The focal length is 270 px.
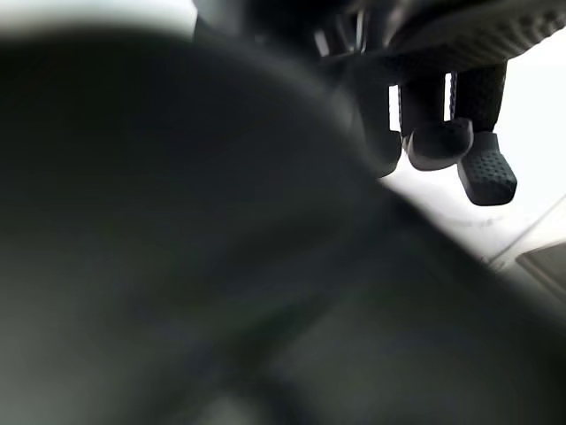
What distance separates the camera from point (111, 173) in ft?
0.232

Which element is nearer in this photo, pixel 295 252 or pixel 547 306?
pixel 547 306

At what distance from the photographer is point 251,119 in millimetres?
82

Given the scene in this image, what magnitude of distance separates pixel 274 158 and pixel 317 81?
0.023 m

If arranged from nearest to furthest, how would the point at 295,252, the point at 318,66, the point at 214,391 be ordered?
the point at 318,66 < the point at 214,391 < the point at 295,252

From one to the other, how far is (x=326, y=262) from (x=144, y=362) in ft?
0.316

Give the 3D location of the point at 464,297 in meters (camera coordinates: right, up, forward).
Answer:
(0.066, -0.031, 0.099)

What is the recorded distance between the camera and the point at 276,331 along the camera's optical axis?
0.397 ft

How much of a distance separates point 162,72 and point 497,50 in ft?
0.297

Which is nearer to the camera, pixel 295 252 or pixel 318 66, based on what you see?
pixel 318 66

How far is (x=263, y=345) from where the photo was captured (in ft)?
0.381

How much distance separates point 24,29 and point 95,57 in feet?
0.503

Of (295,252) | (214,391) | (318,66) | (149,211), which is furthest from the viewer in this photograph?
(295,252)

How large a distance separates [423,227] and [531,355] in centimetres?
7.8

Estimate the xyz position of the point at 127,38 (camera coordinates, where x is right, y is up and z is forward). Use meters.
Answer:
(-0.062, 0.068, 0.102)

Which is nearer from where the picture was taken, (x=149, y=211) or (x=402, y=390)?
(x=149, y=211)

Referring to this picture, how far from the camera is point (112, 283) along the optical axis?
0.091 meters

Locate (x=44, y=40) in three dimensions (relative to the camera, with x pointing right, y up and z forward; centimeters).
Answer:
(-15.9, 11.5, 16.9)

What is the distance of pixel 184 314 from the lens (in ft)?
0.421

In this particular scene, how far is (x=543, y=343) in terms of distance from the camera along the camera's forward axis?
0.096 m

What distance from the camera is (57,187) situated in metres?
0.067

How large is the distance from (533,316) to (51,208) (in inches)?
7.31

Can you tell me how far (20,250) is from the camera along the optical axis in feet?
0.201
